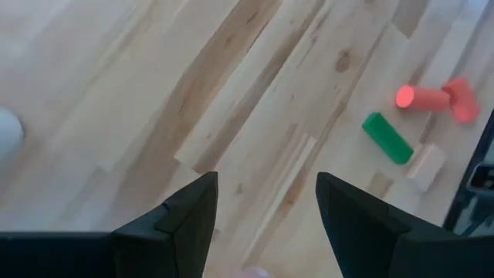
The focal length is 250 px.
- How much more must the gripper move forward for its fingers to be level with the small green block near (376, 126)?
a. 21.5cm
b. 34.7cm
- a. 21.5cm
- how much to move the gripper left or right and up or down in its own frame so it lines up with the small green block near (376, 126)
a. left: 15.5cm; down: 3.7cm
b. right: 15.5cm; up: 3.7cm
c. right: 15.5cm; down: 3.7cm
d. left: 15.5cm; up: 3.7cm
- c. right: 15.5cm; down: 3.7cm
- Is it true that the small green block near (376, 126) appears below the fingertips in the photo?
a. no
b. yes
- a. no
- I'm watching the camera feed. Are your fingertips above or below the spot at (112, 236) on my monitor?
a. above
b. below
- a. above
